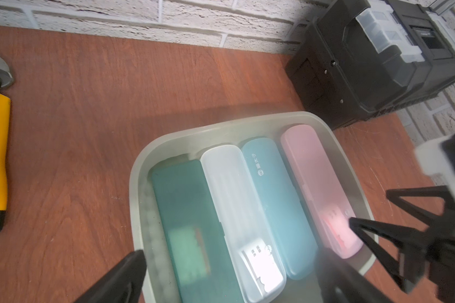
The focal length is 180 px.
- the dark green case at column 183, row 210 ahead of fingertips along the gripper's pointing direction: 12.1 centimetres.
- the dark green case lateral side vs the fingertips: Left.
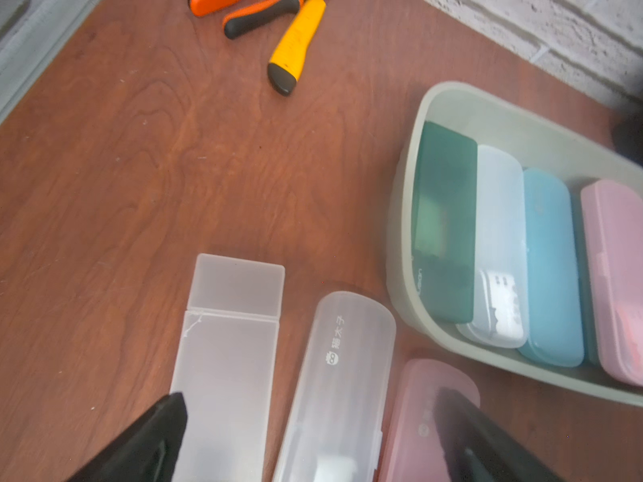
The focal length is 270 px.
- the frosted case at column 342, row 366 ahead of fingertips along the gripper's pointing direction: 9.8 centimetres.
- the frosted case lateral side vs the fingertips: Right.
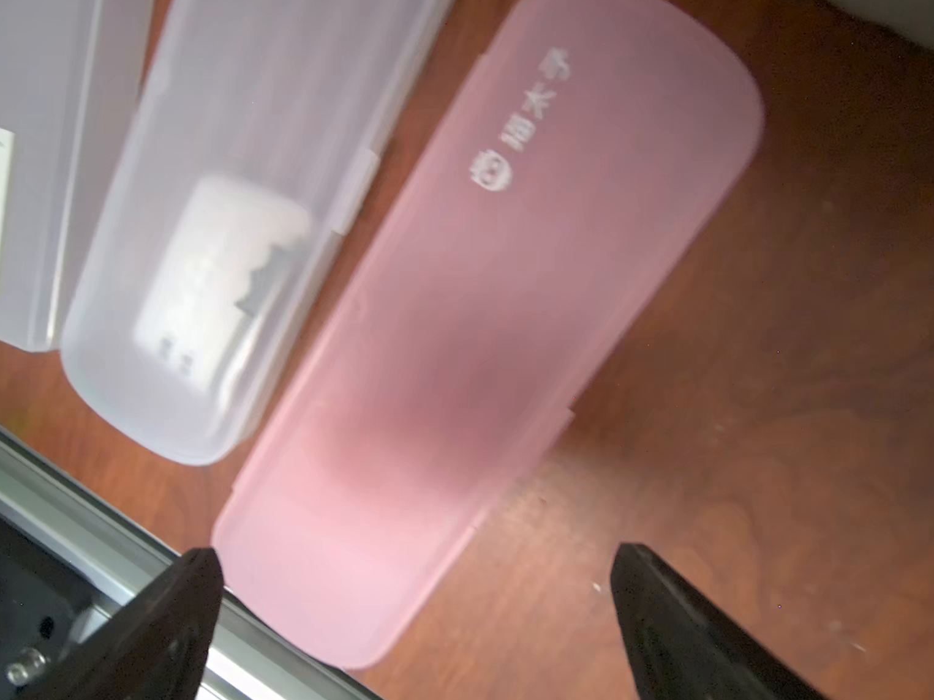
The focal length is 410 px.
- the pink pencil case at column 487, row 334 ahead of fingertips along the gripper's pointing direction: 6.3 centimetres.
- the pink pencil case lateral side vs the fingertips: Right.
